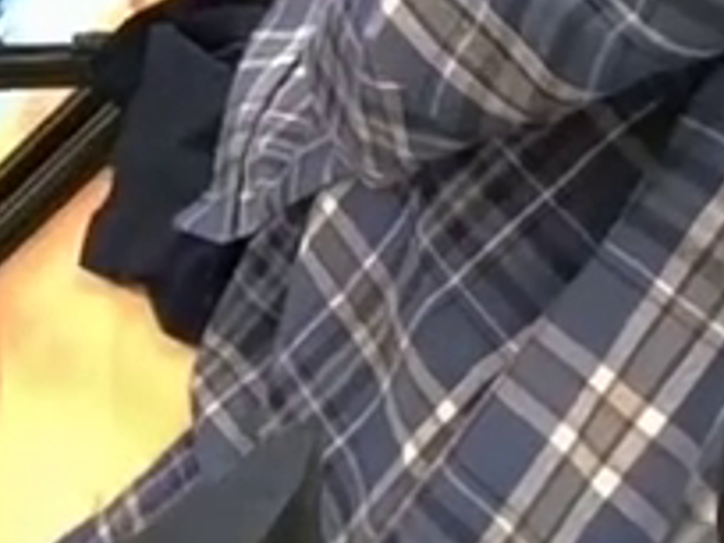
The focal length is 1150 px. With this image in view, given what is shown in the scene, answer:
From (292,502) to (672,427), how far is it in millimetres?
196

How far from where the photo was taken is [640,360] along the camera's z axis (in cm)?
27.9

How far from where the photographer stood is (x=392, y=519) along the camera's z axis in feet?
1.06

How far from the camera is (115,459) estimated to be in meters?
0.54

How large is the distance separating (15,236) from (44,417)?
6.88 inches

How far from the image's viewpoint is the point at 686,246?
0.912 feet

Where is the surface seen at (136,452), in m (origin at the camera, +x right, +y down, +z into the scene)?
(-0.103, 0.084, 0.536)

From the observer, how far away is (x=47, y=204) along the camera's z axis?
2.404 ft

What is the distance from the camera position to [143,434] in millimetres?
539

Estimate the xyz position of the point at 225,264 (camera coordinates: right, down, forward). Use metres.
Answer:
(-0.061, -0.003, 0.526)

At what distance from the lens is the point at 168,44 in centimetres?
59.9

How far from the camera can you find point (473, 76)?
0.32 metres

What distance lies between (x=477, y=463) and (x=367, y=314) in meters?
0.08

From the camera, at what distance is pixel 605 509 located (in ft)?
0.90

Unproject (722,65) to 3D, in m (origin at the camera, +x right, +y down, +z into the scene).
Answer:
(0.092, -0.052, 0.289)
